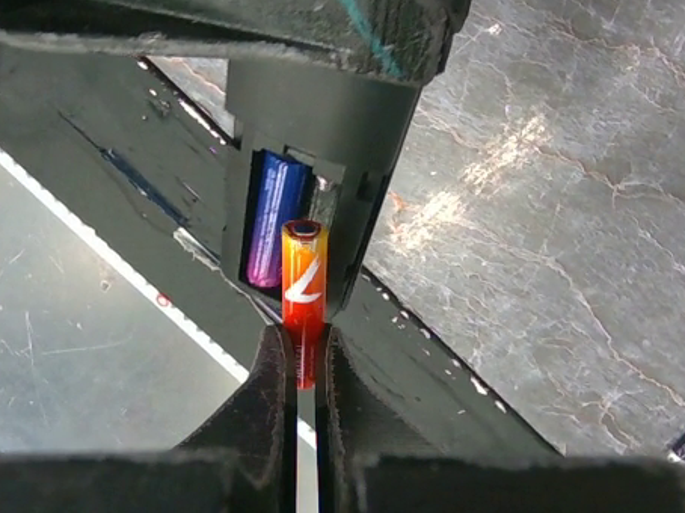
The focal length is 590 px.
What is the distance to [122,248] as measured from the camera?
1.175 ft

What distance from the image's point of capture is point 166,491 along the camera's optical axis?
3.7cm

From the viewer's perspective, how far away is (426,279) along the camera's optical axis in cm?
30.4

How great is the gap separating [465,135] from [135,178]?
185 millimetres

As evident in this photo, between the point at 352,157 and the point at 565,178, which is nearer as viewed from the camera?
the point at 352,157

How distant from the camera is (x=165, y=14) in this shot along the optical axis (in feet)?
0.33

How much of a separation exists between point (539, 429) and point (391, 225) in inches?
5.60

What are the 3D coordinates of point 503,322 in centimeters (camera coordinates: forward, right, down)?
(30.1, 8.1, 3.3)

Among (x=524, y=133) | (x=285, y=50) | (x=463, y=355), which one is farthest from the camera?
(x=463, y=355)

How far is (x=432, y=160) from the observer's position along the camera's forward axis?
0.27 meters

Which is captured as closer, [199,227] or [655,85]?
[655,85]

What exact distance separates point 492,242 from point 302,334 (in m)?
0.17

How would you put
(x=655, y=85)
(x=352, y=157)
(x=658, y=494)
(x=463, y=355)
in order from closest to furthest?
(x=658, y=494)
(x=352, y=157)
(x=655, y=85)
(x=463, y=355)

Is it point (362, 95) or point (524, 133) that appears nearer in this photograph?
point (362, 95)

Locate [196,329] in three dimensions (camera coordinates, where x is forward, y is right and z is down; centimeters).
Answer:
(37.1, -9.3, 4.7)

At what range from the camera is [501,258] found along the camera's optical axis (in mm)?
285

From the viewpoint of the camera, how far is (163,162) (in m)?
0.32

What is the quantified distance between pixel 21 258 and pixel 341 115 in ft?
1.18

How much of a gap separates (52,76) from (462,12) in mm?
282

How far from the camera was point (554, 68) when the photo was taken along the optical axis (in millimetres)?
238

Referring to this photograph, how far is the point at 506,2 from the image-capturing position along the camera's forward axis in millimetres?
232

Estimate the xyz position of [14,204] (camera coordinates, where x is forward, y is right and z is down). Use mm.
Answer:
(371, -213, -34)

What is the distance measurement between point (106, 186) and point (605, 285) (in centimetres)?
27.1
